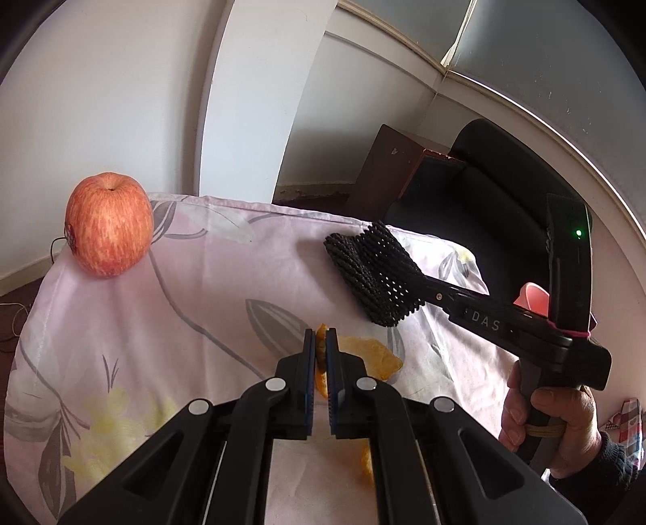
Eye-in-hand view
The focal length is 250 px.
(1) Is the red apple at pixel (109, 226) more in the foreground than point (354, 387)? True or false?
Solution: false
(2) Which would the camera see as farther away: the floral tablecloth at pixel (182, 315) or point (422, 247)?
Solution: point (422, 247)
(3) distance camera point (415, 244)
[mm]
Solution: 291 mm
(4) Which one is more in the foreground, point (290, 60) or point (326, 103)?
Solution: point (290, 60)
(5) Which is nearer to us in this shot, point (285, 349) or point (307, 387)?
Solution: point (307, 387)
